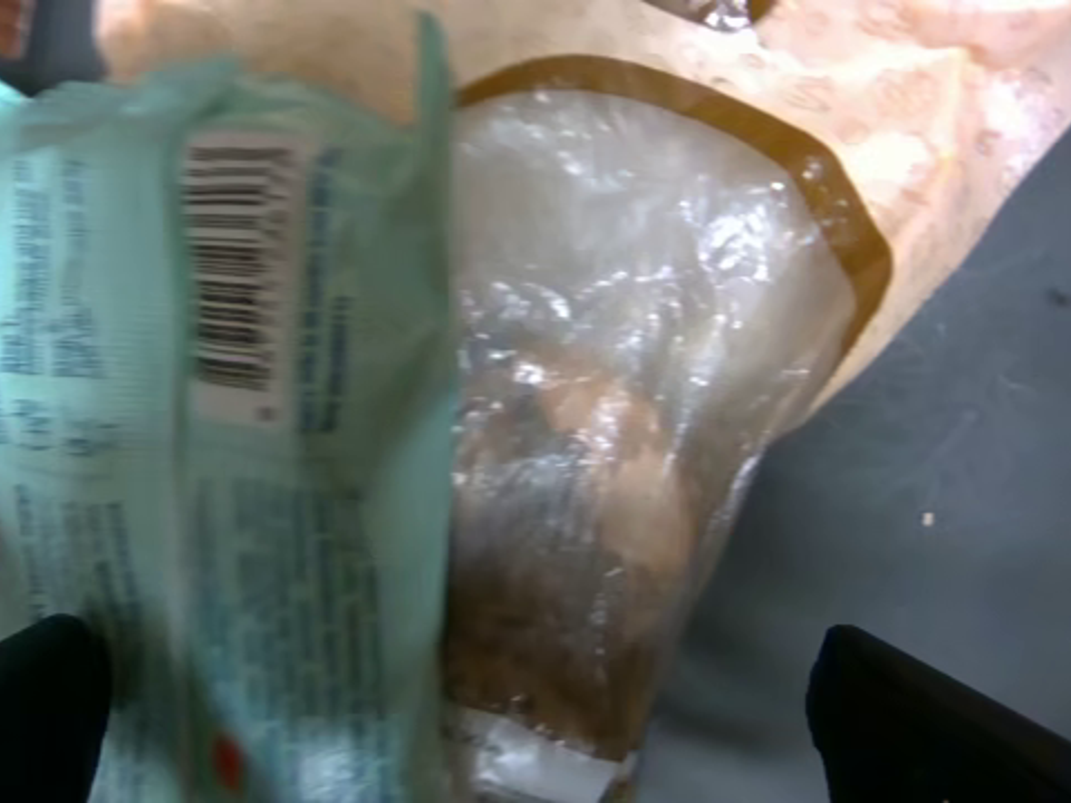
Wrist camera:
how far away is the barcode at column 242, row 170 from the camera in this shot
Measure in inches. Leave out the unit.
2.8
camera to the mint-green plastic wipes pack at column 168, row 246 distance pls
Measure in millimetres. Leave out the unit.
76
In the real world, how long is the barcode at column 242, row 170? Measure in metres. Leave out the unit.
0.029
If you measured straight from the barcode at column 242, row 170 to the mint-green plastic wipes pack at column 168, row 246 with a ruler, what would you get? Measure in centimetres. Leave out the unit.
1.2
